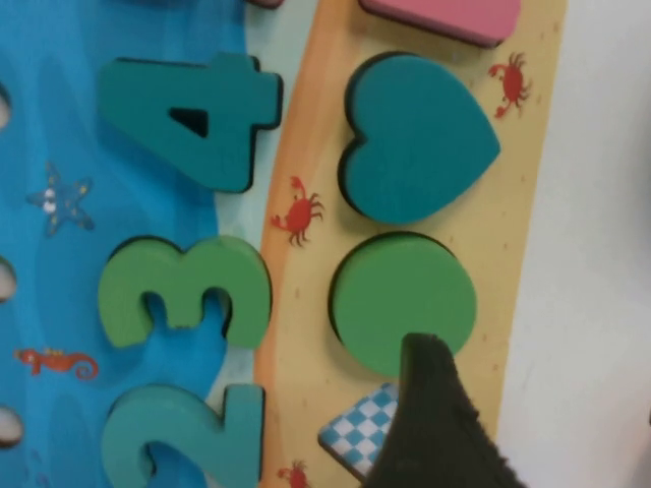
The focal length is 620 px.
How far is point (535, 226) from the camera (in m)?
0.148
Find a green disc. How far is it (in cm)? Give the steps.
Location: (401, 301)
Edge pixels: (333, 327), (467, 274)
Apparent size = √((467 - 333)² + (327 - 274)²) = 144 px
Actual size ≈ 3.3 cm
Distance = focal length × actual size / apparent size = 620 × 3.3 / 144 = 14.2 cm
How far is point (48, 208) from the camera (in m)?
0.137
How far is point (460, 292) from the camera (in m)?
0.141
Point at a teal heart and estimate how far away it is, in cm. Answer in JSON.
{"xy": [416, 136], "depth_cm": 13.2}
